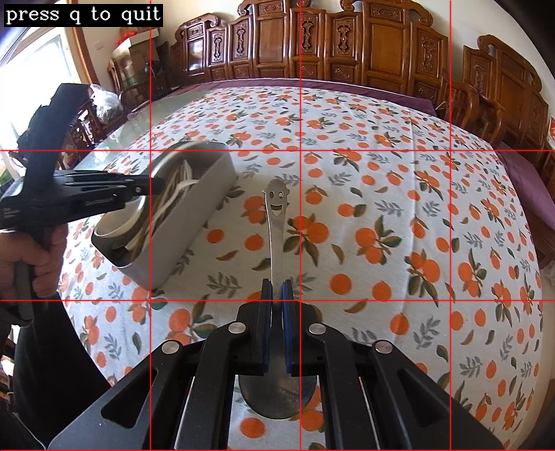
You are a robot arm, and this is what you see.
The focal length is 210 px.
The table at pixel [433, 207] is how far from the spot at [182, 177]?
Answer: around 36.7 centimeters
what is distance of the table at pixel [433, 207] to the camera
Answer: around 23.2 centimeters
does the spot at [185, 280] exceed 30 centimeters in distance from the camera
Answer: nope
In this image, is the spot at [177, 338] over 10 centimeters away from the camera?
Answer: yep
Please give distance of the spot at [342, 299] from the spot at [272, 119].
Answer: around 39.0 centimeters
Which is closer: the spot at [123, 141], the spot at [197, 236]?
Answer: the spot at [197, 236]
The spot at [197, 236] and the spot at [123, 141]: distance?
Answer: around 58.2 centimeters
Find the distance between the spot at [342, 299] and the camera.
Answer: around 18.4 centimeters
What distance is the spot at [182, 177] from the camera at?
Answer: around 29.9 centimeters
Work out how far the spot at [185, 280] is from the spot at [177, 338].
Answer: around 6.5 centimeters
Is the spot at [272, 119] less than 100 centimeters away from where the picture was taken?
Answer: yep
